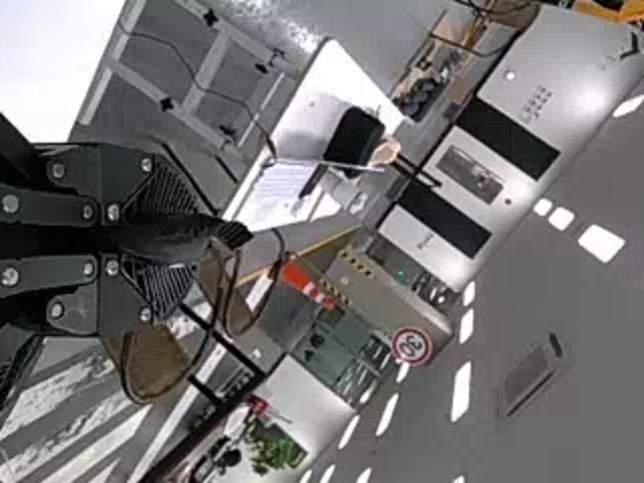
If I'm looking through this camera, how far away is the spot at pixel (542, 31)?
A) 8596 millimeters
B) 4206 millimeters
A) 8596 millimeters
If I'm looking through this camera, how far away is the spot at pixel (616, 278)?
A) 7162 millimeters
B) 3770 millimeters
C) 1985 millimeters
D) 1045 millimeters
B) 3770 millimeters
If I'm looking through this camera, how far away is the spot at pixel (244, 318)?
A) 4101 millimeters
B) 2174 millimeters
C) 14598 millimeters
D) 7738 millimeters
B) 2174 millimeters
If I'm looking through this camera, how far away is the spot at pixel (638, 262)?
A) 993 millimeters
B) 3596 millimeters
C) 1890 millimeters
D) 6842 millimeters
B) 3596 millimeters
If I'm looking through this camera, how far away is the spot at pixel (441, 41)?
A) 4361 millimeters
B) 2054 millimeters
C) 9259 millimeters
A) 4361 millimeters
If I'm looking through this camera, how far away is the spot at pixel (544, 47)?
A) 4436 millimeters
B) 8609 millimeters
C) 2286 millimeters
B) 8609 millimeters
